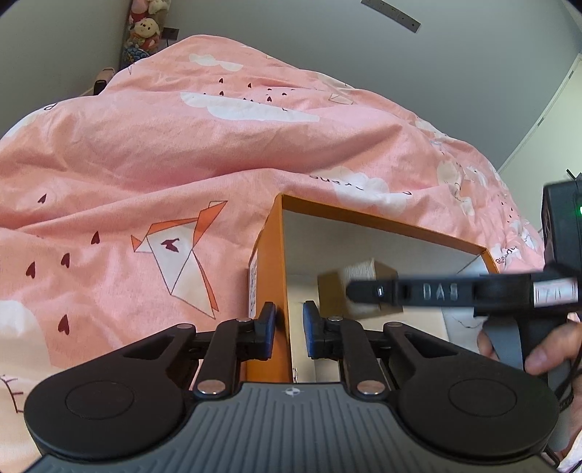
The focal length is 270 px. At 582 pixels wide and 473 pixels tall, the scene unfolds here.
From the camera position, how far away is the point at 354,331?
0.320ft

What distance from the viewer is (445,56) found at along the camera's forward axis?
1.37m

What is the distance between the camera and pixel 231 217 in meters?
0.30

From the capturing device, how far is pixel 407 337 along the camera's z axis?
0.293ft

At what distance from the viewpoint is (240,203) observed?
1.005ft

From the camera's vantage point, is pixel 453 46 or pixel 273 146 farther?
pixel 453 46

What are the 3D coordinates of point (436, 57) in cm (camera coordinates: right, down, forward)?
(103.2, -132.6, 139.6)

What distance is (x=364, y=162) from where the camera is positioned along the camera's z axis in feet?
1.42

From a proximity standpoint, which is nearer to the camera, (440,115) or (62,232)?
(62,232)

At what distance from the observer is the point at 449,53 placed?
134.8 cm

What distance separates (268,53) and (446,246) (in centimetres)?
179.9

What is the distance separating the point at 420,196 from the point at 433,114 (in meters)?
1.85

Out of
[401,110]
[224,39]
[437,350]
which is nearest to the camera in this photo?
[437,350]

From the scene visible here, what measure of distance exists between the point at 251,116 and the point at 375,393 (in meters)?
0.37

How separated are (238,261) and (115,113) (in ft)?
0.80

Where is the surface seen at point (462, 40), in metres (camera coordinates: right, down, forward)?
(1.229, -1.462, 1.244)

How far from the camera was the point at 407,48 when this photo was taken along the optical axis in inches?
54.65
